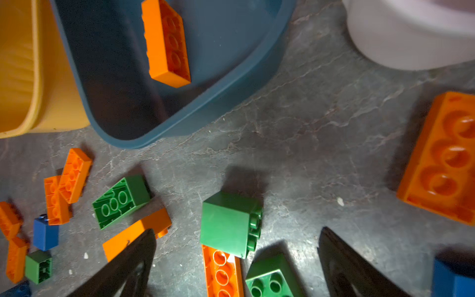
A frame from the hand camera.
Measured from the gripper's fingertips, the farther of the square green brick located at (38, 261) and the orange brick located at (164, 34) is the square green brick.
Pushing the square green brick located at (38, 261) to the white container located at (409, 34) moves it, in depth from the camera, closer
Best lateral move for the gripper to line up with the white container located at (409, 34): right.
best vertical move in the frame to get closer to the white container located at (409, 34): up
